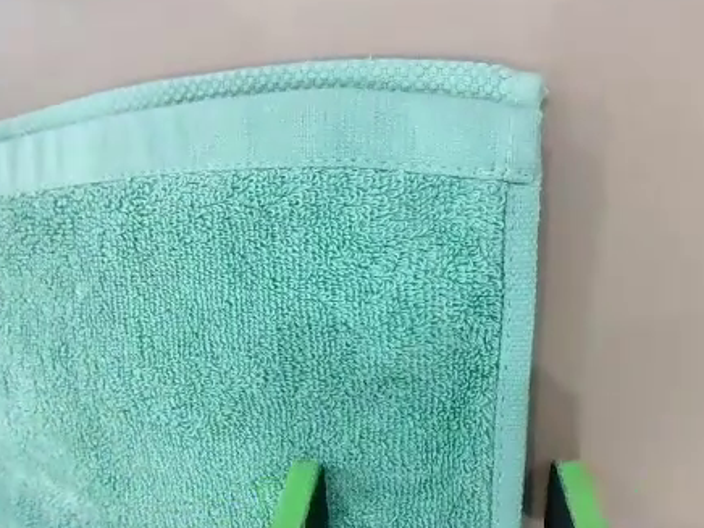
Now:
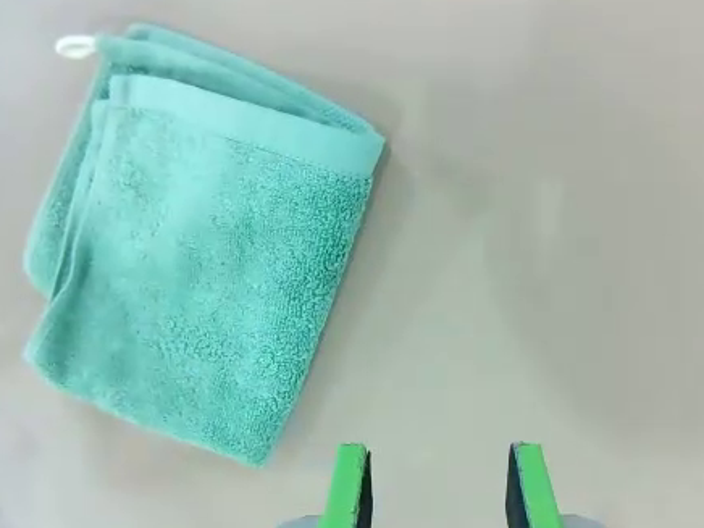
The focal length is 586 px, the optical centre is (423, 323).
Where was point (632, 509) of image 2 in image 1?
out of view
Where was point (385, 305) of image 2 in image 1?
out of view
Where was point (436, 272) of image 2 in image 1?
out of view
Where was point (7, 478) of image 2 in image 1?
out of view
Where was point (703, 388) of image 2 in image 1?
out of view
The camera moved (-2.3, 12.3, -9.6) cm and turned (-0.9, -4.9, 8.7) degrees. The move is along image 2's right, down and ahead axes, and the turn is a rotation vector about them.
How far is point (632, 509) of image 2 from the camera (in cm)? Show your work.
In image 1: out of view, so can't triangulate
Depth ≈ 29.1 cm
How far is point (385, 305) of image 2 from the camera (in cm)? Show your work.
In image 1: out of view, so can't triangulate
Depth ≈ 28.7 cm
